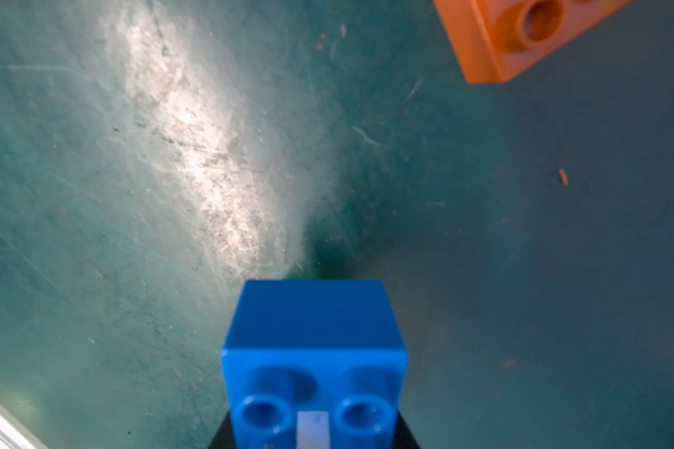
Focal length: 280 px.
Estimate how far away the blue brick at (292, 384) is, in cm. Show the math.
Real size ≈ 4.0 cm
Opposite edges: (225, 384), (402, 384)
Apparent size = 402 - 225 = 177 px
Depth = focal length * real size / apparent size = 280 * 4.0 / 177 = 6.3 cm
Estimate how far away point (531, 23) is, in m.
0.064
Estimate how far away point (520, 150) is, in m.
0.087
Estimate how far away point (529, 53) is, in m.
0.064
